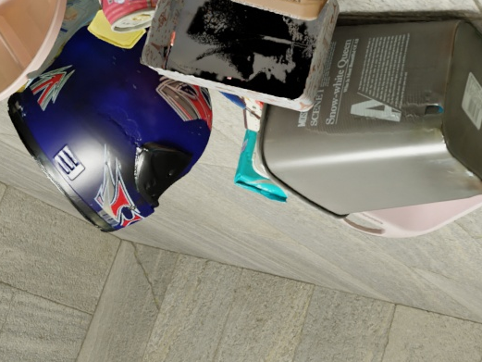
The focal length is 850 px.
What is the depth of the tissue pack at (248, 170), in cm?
135.9
